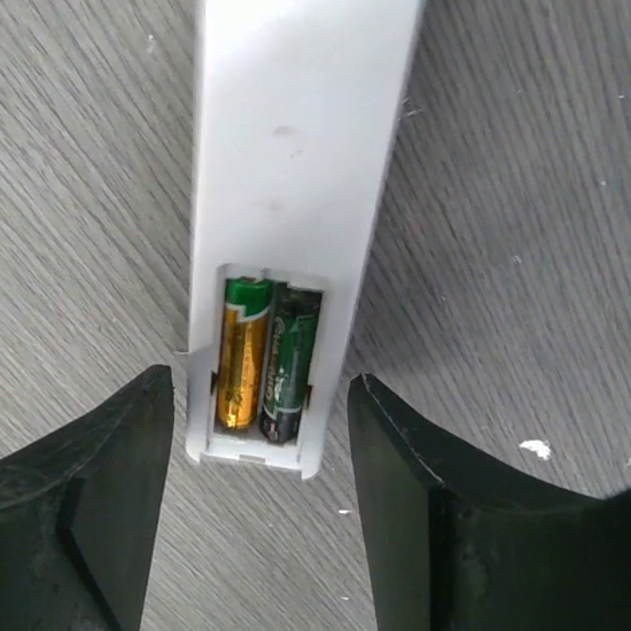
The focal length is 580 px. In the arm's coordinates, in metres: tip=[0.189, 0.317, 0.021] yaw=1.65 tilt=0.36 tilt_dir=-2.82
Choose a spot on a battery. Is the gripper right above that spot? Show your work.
Battery: at (245, 322)
Where the gripper would land: (259, 377)
Gap right in the picture: about -0.001 m
Gap up in the picture: about 0.023 m
Picture right, in the arm's axes = (cos(yaw), sin(yaw)) = (cos(1.65), sin(1.65)) = (-0.079, 0.997)
Picture up, in the arm's axes = (-sin(yaw), cos(yaw)) = (-0.997, -0.079)
Move = gap right * picture right + gap up * picture up = -0.001 * (-0.079, 0.997) + 0.023 * (-0.997, -0.079) = (-0.023, -0.003) m
Goal = tip + move = (0.189, 0.317) + (-0.023, -0.003) = (0.166, 0.314) m
Distance to move = sqrt((-0.023)^2 + (-0.003)^2) = 0.023 m
Lined up (within 0.02 m)? 0.023 >= 0.02, so no
